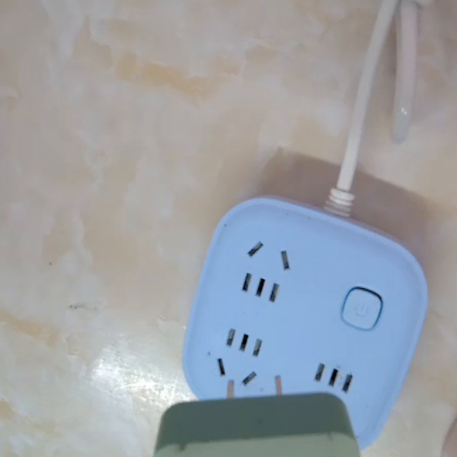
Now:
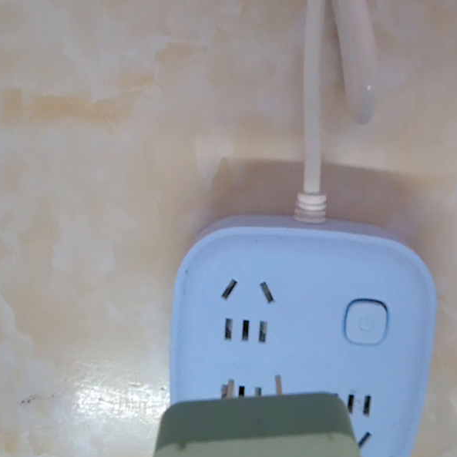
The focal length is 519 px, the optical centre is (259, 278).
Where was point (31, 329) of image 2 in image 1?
[93, 248]
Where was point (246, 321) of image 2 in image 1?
[262, 280]
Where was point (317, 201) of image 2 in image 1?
[346, 197]
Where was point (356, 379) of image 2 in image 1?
[342, 355]
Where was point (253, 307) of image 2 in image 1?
[271, 269]
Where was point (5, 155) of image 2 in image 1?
[111, 103]
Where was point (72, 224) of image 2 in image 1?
[147, 171]
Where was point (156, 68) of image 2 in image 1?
[244, 63]
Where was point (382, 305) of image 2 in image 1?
[379, 298]
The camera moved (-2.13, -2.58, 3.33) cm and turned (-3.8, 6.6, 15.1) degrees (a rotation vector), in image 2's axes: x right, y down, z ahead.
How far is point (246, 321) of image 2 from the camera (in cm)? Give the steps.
In image 1: (262, 280)
Lens distortion: small
With the camera's turn undone = (262, 280) rotated by (3.8, -6.6, -15.1) degrees = (198, 253)
Shift in y = 253 - 321 = -68 px
Pixels from centre = 253 - 278 = -25 px
Depth = (focal length × move down - pixels from centre × move ahead) / shift = (519 × (-2.58) - (-25) × 3.33) / (-68) = (-1339.02 - (-83.25)) / (-68) = -1255.77 / (-68) = 18.5 cm
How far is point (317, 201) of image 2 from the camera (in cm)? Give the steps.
In image 1: (346, 197)
Lens distortion: small, but non-square pixels can throw off triangulation
Depth ≈ 18.8 cm
